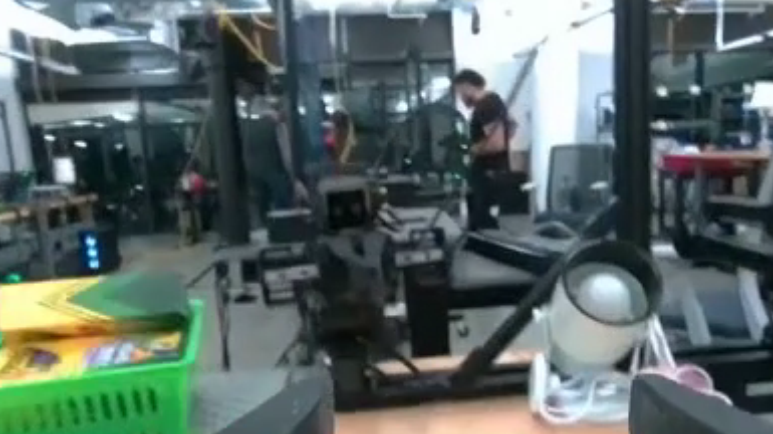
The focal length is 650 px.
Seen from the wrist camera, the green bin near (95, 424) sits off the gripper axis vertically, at 0.116 m down.
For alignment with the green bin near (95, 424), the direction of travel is left.
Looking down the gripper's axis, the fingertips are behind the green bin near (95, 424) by 0.172 m.
